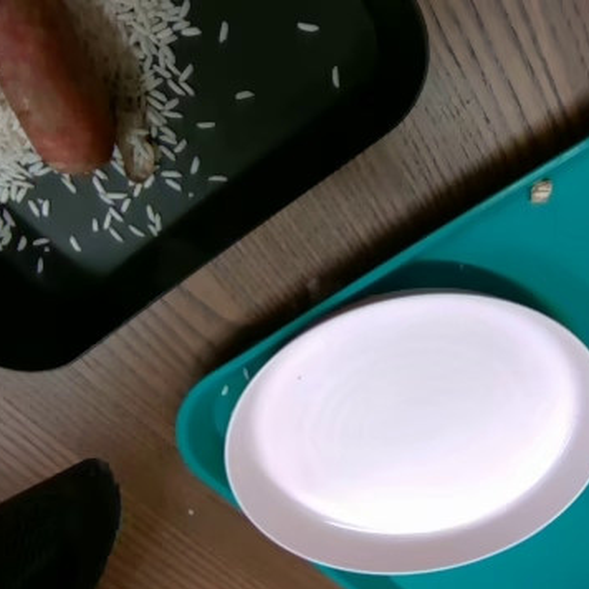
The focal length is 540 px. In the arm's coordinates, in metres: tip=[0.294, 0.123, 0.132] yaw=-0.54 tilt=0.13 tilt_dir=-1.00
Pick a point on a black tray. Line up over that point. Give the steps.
Black tray: at (22, 316)
Spot straight below the gripper: (332, 211)
Offset right in the image ≈ -0.122 m
Offset up in the image ≈ -0.032 m
Image right, in the arm's axes = (cos(yaw), sin(yaw)) = (cos(-0.54), sin(-0.54)) = (0.858, -0.514)
Image up, in the arm's axes = (-sin(yaw), cos(yaw)) = (0.514, 0.858)
Move = offset right * image right + offset up * image up = -0.122 * (0.858, -0.514) + (-0.032) * (0.514, 0.858) = (-0.121, 0.035) m
Target = tip + move = (0.294, 0.123) + (-0.121, 0.035) = (0.173, 0.158) m
Distance to move = sqrt((-0.121)^2 + 0.035^2) = 0.126 m
Lined up already (within 0.02 m)? 0.126 >= 0.02, so no
